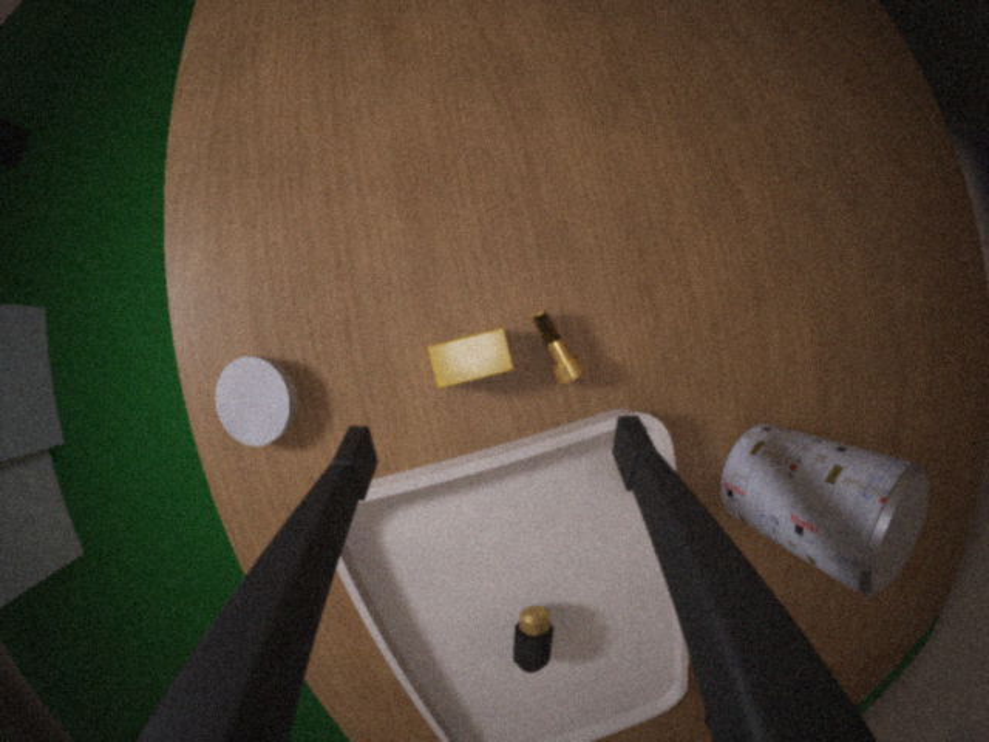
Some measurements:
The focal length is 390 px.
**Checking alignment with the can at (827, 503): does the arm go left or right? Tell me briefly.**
Right!

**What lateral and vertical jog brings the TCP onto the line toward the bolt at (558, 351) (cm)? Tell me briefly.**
Shift 3.1 centimeters right and 0.7 centimeters up.

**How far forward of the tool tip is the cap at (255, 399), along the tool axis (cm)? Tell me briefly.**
3.9 centimeters ahead.

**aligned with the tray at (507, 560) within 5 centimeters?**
No.

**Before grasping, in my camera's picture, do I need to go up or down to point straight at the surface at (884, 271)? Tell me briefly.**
I'd say up.

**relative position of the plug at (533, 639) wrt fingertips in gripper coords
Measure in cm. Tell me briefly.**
The plug at (533, 639) is 2.2 centimeters right, 13.3 centimeters down and 1.4 centimeters back.

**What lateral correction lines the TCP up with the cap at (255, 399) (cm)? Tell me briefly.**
Just about 11.9 centimeters left.

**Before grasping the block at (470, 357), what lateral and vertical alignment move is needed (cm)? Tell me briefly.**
You'd go 1.0 centimeters left and 0.9 centimeters up.

